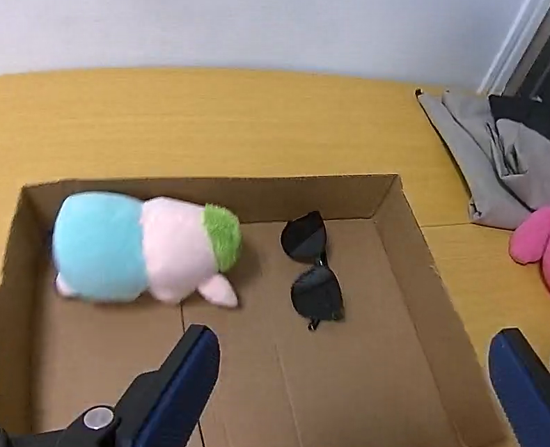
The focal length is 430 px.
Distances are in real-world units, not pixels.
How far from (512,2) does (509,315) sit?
26.13 inches

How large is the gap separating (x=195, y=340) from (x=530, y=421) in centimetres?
8.4

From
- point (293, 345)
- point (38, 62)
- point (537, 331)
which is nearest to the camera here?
point (293, 345)

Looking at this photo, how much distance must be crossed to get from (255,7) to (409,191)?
41.0 centimetres

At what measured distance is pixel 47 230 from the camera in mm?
448

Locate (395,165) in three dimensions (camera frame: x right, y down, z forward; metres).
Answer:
(0.192, -0.093, 0.665)

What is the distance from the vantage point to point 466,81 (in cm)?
88.6

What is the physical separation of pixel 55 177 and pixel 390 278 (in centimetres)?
46.3

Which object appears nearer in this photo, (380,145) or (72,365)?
(72,365)

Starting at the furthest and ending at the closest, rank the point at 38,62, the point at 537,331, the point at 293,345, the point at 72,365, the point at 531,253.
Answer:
the point at 38,62 → the point at 531,253 → the point at 537,331 → the point at 293,345 → the point at 72,365

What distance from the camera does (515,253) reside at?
0.573m

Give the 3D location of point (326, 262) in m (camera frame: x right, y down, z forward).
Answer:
(0.059, 0.045, 0.500)

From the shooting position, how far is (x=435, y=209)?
613 millimetres

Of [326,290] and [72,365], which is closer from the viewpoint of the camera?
[72,365]

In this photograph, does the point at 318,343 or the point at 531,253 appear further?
the point at 531,253

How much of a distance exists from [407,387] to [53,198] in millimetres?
428

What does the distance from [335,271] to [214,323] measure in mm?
160

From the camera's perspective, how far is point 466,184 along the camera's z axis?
66.6 centimetres

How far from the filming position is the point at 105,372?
1.231ft

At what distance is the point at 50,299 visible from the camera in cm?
40.8

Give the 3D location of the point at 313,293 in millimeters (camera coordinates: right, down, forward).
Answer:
(40, 75, 455)

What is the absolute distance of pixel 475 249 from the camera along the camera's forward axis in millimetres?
575

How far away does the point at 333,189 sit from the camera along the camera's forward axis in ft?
1.653
